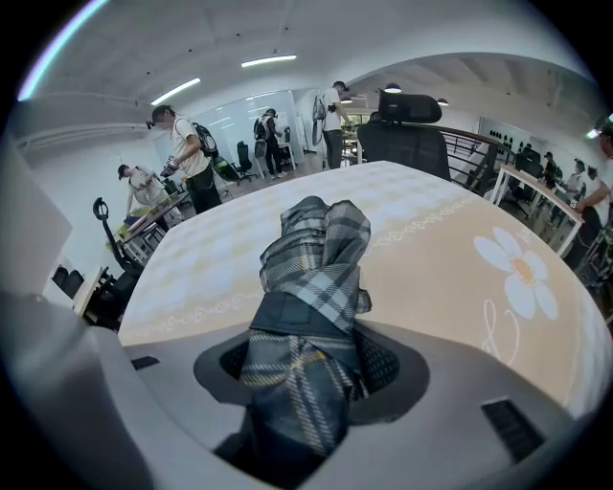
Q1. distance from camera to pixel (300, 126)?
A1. 4228 mm

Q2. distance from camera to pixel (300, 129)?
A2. 4294 mm

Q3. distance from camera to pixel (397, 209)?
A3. 260 mm

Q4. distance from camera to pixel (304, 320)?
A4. 79 mm

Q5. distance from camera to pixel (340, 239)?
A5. 102 mm

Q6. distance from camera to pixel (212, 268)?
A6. 225 mm

